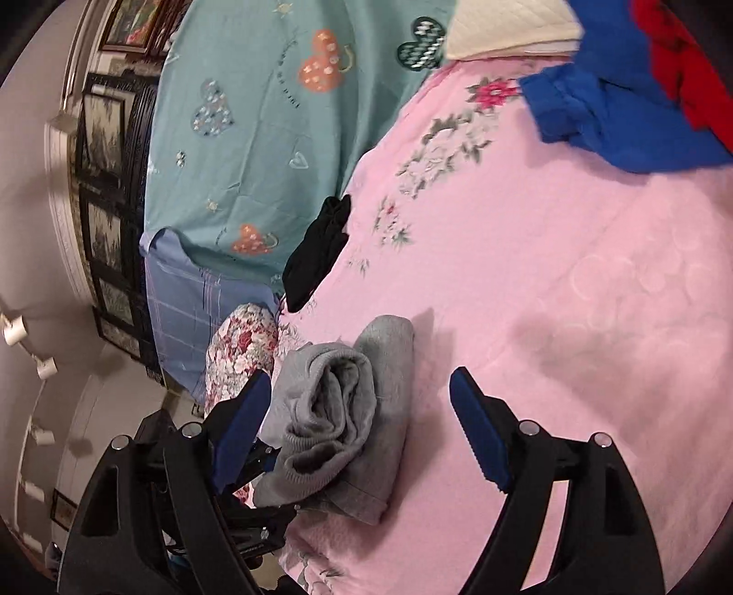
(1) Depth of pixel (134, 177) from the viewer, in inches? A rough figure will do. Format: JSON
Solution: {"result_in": 30}
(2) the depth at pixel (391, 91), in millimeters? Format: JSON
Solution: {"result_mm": 506}
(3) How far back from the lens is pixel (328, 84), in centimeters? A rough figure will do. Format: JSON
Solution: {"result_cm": 48}
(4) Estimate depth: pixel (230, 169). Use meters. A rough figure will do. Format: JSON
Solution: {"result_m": 0.66}
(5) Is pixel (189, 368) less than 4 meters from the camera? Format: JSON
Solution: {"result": true}
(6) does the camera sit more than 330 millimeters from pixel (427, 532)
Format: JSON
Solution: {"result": false}
